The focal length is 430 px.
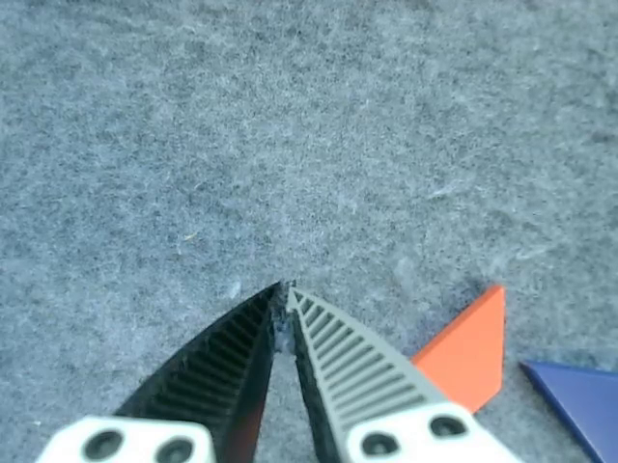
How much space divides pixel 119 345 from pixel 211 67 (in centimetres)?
10.6

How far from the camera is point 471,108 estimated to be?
6.01 inches

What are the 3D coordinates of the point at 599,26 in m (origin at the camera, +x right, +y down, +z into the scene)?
(0.101, -0.071, 0.150)

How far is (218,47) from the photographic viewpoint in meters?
0.16

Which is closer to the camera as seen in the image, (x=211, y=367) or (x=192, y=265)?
(x=211, y=367)

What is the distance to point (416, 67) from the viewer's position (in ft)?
0.50

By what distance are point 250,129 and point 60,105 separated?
7.0 cm

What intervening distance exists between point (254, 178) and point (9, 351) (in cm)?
11.1

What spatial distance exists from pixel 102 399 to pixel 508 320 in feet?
0.49

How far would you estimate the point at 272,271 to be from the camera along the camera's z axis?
0.16 m

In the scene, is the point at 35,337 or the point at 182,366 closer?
the point at 182,366

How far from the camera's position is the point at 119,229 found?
0.16 meters

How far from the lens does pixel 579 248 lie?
0.15 meters

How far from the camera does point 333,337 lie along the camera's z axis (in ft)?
0.34

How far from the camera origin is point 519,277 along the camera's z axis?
6.03 inches

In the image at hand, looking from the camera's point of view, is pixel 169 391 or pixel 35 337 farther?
pixel 35 337

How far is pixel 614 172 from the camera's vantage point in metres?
0.15

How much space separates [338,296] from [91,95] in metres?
0.12

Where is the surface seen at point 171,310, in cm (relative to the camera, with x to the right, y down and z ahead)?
(-5.0, 2.8, 15.8)

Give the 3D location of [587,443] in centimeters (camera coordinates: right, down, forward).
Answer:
(9.3, 7.0, 14.5)

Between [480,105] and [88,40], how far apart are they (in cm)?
14.2
